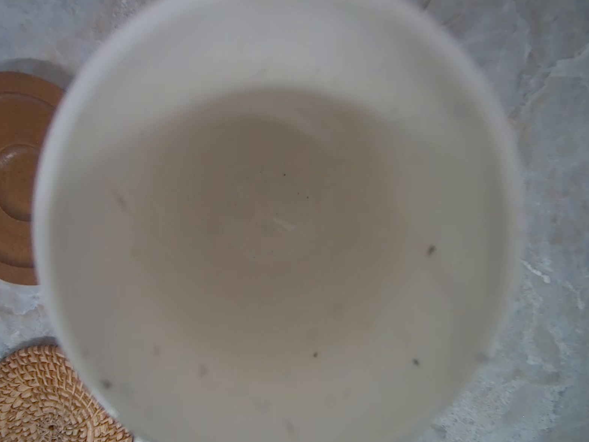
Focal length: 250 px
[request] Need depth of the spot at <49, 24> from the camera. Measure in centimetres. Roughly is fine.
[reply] 13 centimetres
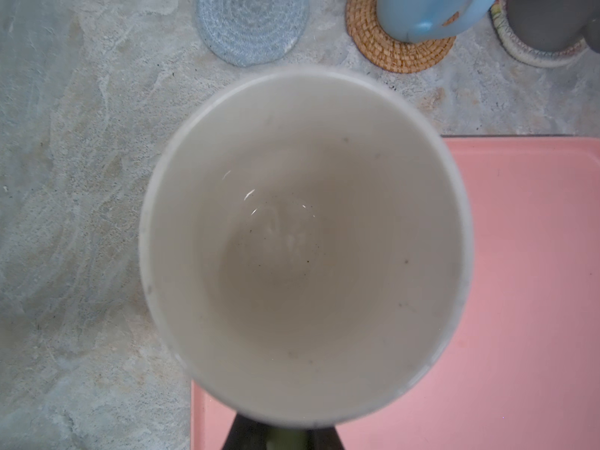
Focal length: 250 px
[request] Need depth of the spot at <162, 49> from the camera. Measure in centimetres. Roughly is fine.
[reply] 23 centimetres
